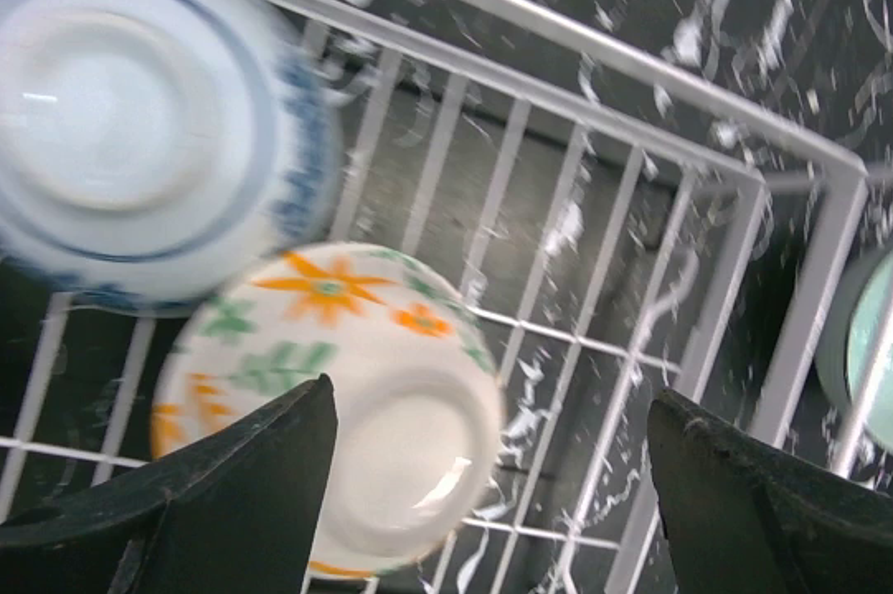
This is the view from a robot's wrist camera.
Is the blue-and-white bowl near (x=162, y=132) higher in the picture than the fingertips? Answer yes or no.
yes
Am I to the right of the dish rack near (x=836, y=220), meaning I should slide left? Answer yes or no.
no
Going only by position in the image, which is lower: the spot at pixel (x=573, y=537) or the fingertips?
the spot at pixel (x=573, y=537)
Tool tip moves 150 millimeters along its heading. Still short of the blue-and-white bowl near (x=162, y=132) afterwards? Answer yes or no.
no
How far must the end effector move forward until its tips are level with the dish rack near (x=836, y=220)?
approximately 8.7 centimeters
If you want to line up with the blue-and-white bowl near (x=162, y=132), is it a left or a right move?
left
